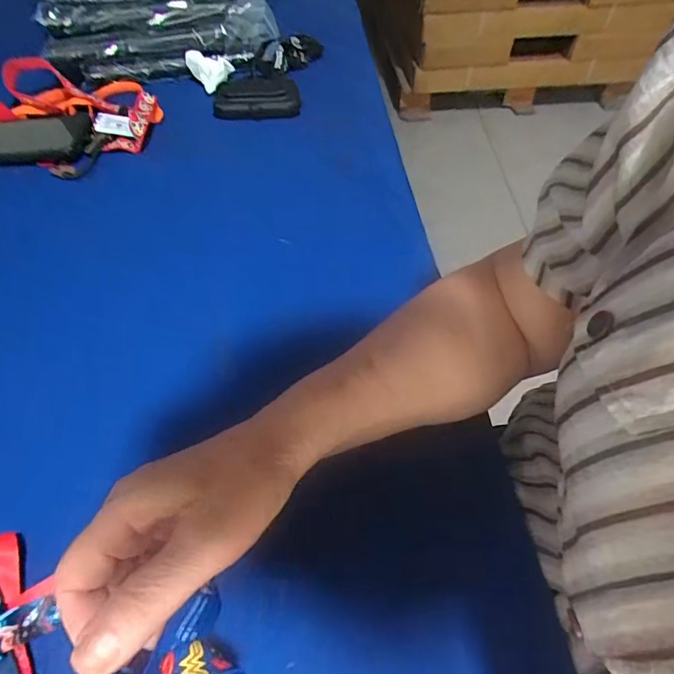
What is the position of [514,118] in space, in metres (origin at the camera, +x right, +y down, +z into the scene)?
(0.841, -1.039, 2.271)

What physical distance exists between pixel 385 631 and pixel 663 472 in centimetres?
19.3

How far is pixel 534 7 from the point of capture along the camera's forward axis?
1980 millimetres

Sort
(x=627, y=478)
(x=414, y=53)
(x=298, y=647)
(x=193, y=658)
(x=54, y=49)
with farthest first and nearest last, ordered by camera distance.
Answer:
1. (x=414, y=53)
2. (x=54, y=49)
3. (x=298, y=647)
4. (x=193, y=658)
5. (x=627, y=478)

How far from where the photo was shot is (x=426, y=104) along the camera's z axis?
223.5cm

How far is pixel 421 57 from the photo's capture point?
1.958m

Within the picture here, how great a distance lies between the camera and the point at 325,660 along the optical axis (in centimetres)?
27.6

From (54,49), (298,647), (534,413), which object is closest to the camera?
(298,647)

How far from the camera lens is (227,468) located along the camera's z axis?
0.740ft

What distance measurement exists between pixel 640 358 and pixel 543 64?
2.532 metres

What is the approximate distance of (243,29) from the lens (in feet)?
2.206

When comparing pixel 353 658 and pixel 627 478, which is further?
pixel 353 658

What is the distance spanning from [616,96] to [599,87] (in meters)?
0.154

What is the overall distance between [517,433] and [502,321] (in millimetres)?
111

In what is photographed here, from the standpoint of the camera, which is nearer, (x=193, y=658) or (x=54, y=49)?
(x=193, y=658)

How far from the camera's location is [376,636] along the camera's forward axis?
0.288m

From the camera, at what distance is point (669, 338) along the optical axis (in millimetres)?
177

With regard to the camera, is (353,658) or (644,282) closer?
(644,282)

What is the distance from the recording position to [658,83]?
198 mm

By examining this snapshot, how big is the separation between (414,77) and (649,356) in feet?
7.301

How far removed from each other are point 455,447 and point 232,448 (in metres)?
0.232

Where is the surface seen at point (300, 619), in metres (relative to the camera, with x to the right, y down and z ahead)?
(-0.022, 0.169, 0.286)

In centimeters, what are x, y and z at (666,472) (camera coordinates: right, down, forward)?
(12.2, 5.0, 17.7)
